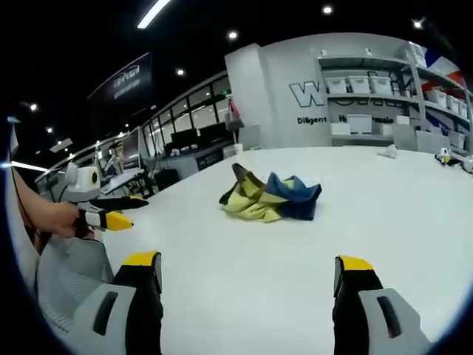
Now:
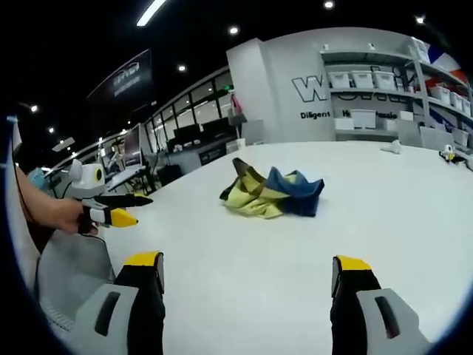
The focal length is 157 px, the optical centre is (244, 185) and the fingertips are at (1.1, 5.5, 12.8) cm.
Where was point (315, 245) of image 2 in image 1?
[314, 248]
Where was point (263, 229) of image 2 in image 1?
[262, 233]
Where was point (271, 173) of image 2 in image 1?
[270, 178]
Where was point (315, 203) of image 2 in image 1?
[312, 208]
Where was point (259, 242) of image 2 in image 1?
[259, 245]
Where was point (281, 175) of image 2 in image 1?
[279, 180]
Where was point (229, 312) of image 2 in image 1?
[230, 313]
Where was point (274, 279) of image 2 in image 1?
[274, 280]
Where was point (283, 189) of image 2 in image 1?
[282, 194]
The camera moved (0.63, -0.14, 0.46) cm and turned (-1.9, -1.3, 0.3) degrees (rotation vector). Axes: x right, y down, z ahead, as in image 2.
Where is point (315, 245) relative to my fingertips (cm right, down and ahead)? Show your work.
In image 1: (314, 248)
Lens distortion: too large to triangulate
Depth ≈ 22.9 cm
Right of the camera ≈ 11.8 cm
Down from the camera ≈ 10.2 cm
From the fingertips = (right, down, depth) − fingertips = (11.8, 10.2, 22.9) − (1.1, 5.5, 12.8) = (10.7, 4.7, 10.1) cm
Is that point where the fingertips would close? no
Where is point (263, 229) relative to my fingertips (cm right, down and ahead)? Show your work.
In image 1: (262, 233)
Lens distortion: small
Without the rotation = (262, 233) rotated by (1.9, 1.3, -0.3) degrees = (266, 227)
Disparity in x = 266 − 263 = 3 px, too small to triangulate
Depth ≈ 30.4 cm
Right of the camera ≈ 3.7 cm
Down from the camera ≈ 8.9 cm
From the fingertips = (right, down, depth) − fingertips = (3.7, 8.9, 30.4) − (1.1, 5.5, 12.8) = (2.6, 3.4, 17.6) cm
Is that point where the fingertips would close? no
